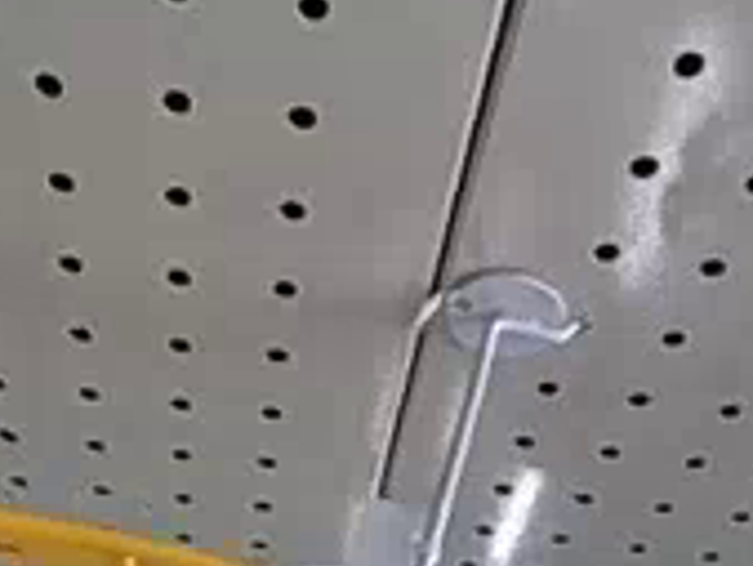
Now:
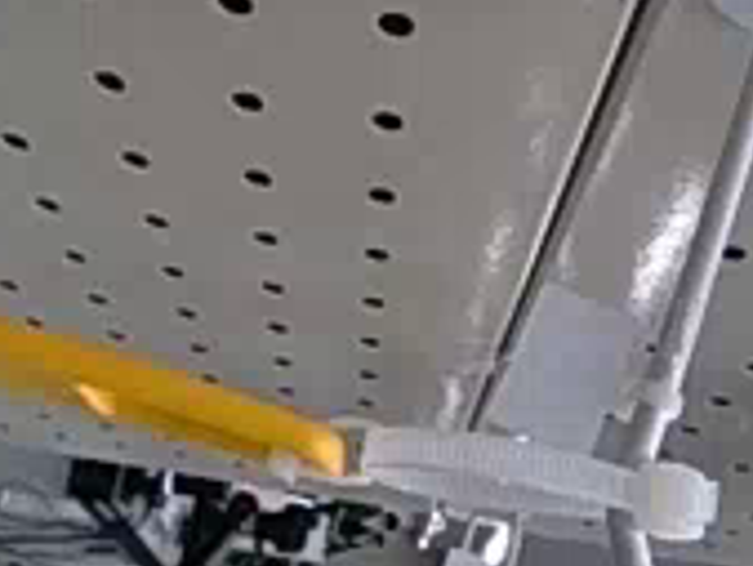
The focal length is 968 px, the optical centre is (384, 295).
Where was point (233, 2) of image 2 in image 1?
[178, 345]
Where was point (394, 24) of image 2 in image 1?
[276, 355]
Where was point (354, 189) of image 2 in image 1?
[248, 461]
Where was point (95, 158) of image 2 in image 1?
[69, 446]
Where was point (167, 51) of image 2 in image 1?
[131, 374]
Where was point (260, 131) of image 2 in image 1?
[187, 422]
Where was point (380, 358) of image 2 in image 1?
out of view
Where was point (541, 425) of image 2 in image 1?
out of view
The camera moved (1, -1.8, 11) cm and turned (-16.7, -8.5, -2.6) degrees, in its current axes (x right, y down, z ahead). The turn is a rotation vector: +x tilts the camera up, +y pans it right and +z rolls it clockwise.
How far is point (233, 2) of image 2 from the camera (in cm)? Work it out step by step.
In image 1: (178, 345)
Lens distortion: small
Corrected for the turn = (178, 345) rotated by (16.7, 8.5, 2.6) degrees = (326, 53)
Disparity in x = 326 - 233 = 93 px
Pixels from centre = 326 - 384 = -58 px
Depth = (focal length * move right - pixels from centre * move ahead) / disparity = (968 * 1 - (-58) * 11) / 93 = (968 - (-638)) / 93 = 1606 / 93 = 17.3 cm
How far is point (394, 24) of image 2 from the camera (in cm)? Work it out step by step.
In image 1: (276, 355)
Lens distortion: small
Corrected for the turn = (276, 355) rotated by (16.7, 8.5, 2.6) degrees = (424, 67)
Disparity in y = 67 - 24 = 43 px
Pixels from centre = 67 - 295 = -228 px
Depth = (focal length * move down - pixels from centre * move ahead) / disparity = (968 * (-1.8) - (-228) * 11) / 43 = (-1742.4 - (-2508)) / 43 = 765.6 / 43 = 17.8 cm
